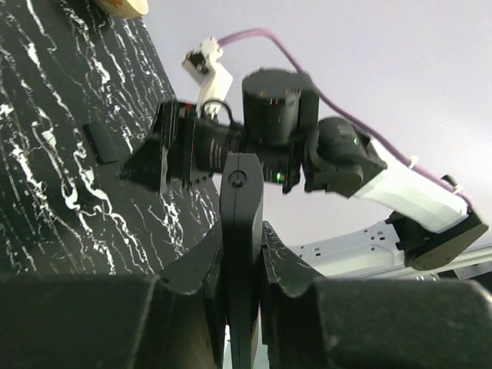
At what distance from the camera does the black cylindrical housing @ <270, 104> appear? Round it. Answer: 26 centimetres
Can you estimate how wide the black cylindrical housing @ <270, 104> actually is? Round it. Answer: 5 centimetres
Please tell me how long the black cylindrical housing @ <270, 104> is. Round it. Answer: 7 centimetres
